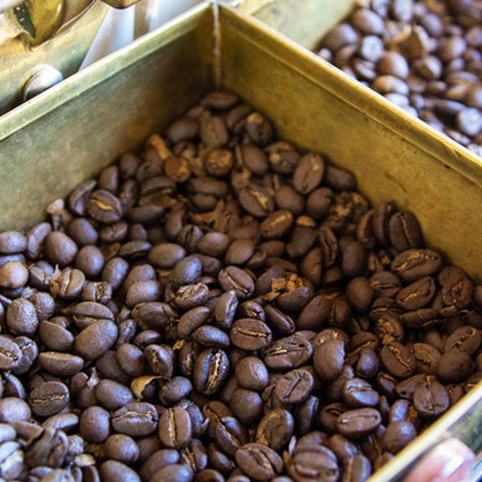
how wide would u say the dark brown coffee bean at (416,264) is
(Unit: millimeters) Return JSON.
Answer: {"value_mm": 7}
For this image, determine the depth of the single coffee bean at (210,370). (Unit: millimeters) Return JSON.
Answer: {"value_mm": 200}
the roasted coffee bean at (288,352), width
(Unit: millimeters) Return JSON.
Answer: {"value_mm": 7}
What is the length of the dark brown coffee bean at (416,264) at its widest or tallest, whichever is longer, in millimeters? Return JSON.
Answer: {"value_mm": 12}
Longest visible extent of the roasted coffee bean at (288,352), in millimeters? Return JSON.
Answer: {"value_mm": 11}
